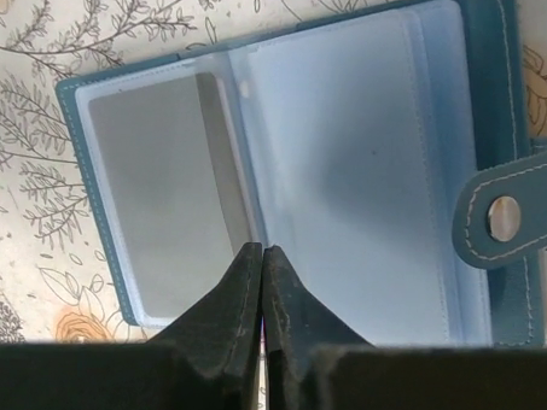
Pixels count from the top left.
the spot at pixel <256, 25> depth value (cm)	16
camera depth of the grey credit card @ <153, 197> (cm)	19
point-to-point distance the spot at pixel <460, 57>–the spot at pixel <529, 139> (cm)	3
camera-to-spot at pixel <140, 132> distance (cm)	18
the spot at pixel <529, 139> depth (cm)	14
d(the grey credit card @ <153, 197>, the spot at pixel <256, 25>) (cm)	7
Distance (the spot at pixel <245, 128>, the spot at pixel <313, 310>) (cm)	8
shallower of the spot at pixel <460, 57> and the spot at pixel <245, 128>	spot at pixel <460, 57>
